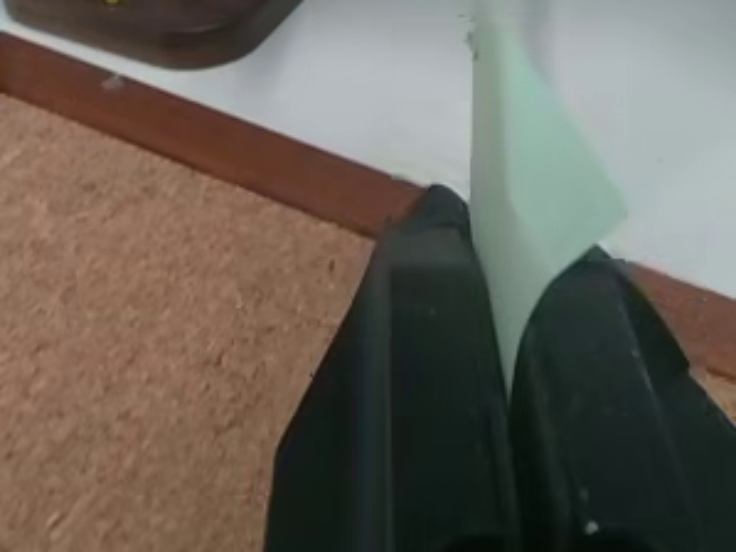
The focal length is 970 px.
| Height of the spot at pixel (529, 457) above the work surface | 10.2 cm. |
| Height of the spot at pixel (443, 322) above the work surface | 10.4 cm. |
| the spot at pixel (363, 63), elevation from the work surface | 0.0 cm. |
